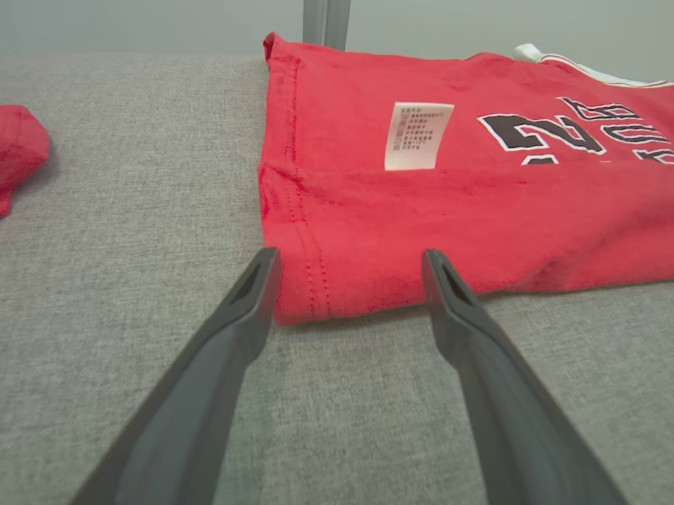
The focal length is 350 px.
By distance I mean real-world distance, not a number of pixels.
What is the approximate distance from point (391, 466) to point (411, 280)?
58mm

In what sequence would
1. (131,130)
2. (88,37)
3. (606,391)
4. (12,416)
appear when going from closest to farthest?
(12,416), (606,391), (131,130), (88,37)

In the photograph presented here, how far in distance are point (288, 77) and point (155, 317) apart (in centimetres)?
15.8

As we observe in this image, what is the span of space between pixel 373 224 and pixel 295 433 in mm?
83

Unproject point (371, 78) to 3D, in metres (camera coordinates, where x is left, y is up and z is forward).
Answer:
(-0.026, 0.130, 0.250)

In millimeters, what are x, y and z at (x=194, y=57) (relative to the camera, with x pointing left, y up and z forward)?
(113, 155, 263)

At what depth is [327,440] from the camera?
0.101 m

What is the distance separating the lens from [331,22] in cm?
55.2

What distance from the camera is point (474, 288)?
0.128 metres

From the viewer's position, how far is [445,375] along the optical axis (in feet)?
0.380

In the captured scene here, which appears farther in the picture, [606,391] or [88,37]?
[88,37]

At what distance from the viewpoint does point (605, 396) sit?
11.8 centimetres

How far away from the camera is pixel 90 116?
0.613 ft

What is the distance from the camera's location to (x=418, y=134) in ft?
0.495

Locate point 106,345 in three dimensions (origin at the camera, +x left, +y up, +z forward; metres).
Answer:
(0.074, -0.030, 0.110)

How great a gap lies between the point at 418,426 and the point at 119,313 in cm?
10.5

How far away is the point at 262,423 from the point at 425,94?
23.3cm

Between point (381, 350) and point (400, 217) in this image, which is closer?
point (381, 350)

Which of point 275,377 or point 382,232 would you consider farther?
point 382,232

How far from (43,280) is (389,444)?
0.429ft

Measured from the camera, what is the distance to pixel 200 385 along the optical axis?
0.066m

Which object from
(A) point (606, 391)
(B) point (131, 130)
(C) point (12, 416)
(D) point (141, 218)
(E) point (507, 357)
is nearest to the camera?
(E) point (507, 357)

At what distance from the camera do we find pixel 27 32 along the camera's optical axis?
1.519 ft
